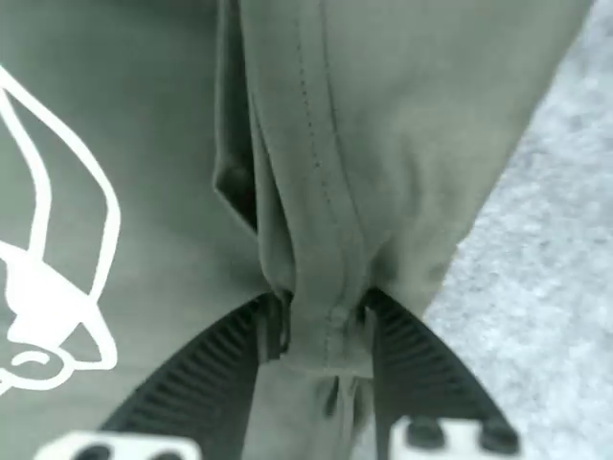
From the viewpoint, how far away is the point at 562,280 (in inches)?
5.57

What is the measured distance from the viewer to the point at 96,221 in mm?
127

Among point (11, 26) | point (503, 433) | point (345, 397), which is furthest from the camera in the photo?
point (345, 397)

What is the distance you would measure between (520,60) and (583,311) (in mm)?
87

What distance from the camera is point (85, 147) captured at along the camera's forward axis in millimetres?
120

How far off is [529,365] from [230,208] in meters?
0.117

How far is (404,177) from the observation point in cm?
12.2

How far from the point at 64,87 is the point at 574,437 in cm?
20.8

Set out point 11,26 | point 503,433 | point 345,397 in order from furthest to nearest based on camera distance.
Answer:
point 345,397 → point 11,26 → point 503,433

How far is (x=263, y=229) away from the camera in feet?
0.420

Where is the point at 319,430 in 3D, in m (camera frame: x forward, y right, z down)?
(0.152, 0.005, 0.070)

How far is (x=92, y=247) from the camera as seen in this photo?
13.0 cm

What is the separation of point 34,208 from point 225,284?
5.9cm

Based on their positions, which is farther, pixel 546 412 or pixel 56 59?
pixel 546 412

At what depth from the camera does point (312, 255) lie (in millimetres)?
128

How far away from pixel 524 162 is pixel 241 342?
0.096 meters

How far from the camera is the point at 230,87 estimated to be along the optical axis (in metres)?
0.115

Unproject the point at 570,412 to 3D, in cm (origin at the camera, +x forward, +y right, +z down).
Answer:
(16.0, 9.8, 6.7)

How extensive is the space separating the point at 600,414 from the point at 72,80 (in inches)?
8.15

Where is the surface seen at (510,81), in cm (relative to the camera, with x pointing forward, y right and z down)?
(11.3, 5.4, -3.9)

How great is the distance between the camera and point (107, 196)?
125 millimetres

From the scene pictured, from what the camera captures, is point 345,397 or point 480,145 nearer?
point 480,145

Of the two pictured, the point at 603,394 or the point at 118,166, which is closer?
the point at 118,166
